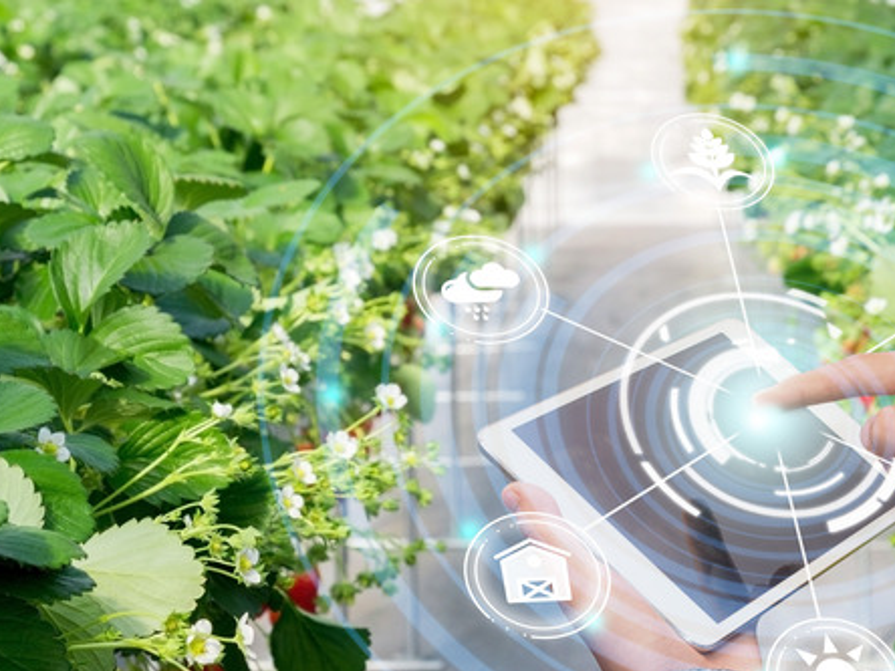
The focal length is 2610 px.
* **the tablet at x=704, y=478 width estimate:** 16.2cm.
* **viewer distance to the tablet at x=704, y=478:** 139.3cm.
